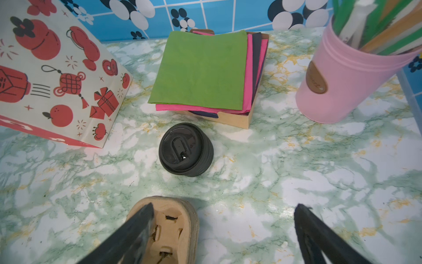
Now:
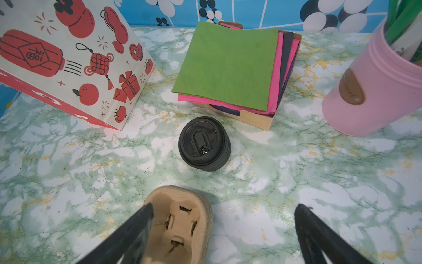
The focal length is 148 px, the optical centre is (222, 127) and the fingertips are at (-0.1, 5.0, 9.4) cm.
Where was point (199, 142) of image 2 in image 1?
[178, 149]
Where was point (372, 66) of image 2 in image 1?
[327, 57]
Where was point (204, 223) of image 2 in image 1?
[188, 229]
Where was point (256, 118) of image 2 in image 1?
[234, 118]
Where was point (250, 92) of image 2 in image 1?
[226, 94]
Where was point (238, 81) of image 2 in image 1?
[212, 85]
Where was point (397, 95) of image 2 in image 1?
[352, 80]
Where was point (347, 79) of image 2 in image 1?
[310, 72]
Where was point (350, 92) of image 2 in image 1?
[315, 83]
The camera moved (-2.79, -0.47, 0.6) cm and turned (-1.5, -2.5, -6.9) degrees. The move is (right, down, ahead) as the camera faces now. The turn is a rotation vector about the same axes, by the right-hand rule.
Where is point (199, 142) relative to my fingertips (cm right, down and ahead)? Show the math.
In image 1: (178, 149)
Lens distortion: small
Corrected for the turn = (178, 149) rotated by (1.5, 2.5, 6.9) degrees = (183, 140)
Disparity in x = 183 − 199 = -16 px
Pixels from centre = 183 − 222 = -39 px
Depth = (focal length × move right − pixels from centre × move ahead) / disparity = (148 × (-2.79) − (-39) × 0.6) / (-16) = (-412.92 − (-23.4)) / (-16) = -389.52 / (-16) = 24.3 cm
Right of the camera ≈ -3.9 cm
Down from the camera ≈ 2.3 cm
From the fingertips = (right, down, depth) − fingertips = (-3.9, 2.3, 24.3) − (-0.1, 5.0, 9.4) = (-3.8, -2.7, 14.9) cm
Would the fingertips close on that exact spot? no
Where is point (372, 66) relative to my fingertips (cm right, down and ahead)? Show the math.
In image 1: (327, 57)
Lens distortion: small
Corrected for the turn = (327, 57) rotated by (1.5, 2.5, 6.9) degrees = (347, 64)
Disparity in x = 347 − 372 = -25 px
Pixels from centre = 347 − 222 = 125 px
Depth = (focal length × move right − pixels from centre × move ahead) / disparity = (148 × (-2.79) − 125 × 0.6) / (-25) = (-412.92 − 75) / (-25) = -487.92 / (-25) = 19.5 cm
Right of the camera ≈ 19.8 cm
Down from the camera ≈ -7.6 cm
From the fingertips = (right, down, depth) − fingertips = (19.8, -7.6, 19.5) − (-0.1, 5.0, 9.4) = (19.9, -12.6, 10.1) cm
Would the fingertips close on that exact spot? no
